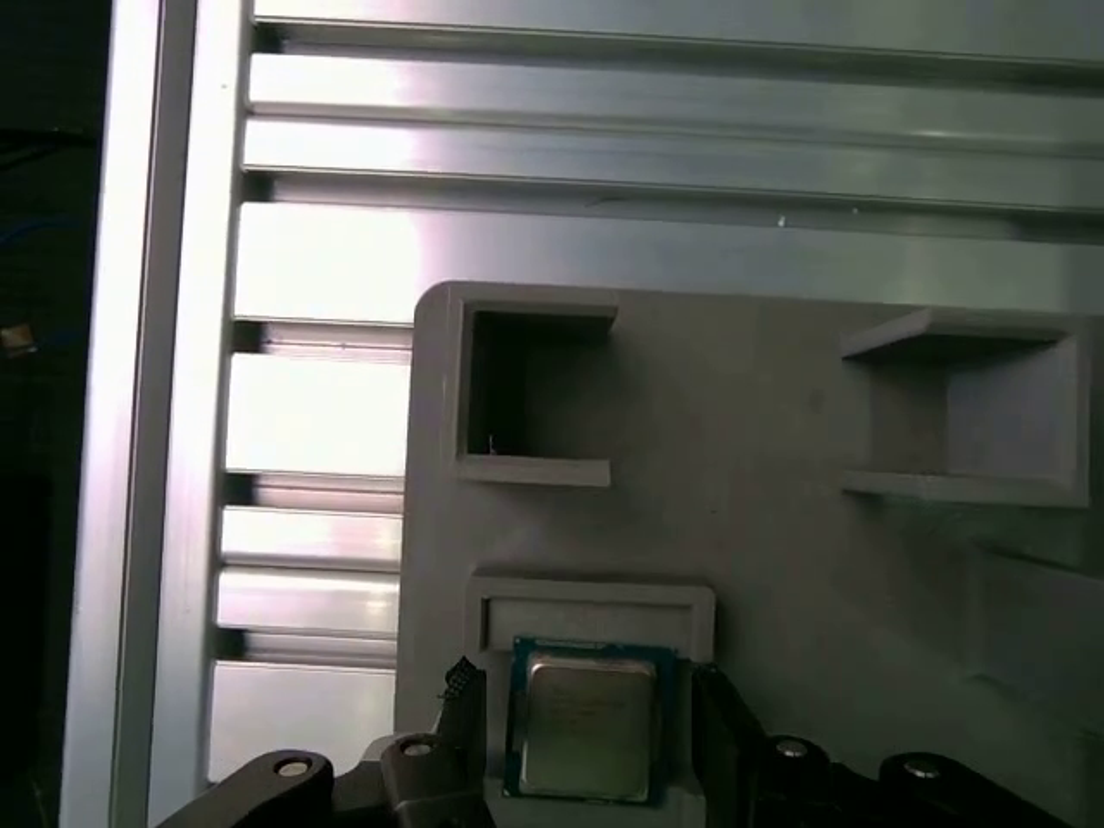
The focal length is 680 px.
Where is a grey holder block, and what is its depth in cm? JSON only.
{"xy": [978, 395], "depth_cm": 15.8}
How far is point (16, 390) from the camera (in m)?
1.033
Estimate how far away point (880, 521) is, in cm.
17.0
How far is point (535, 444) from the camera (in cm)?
17.0
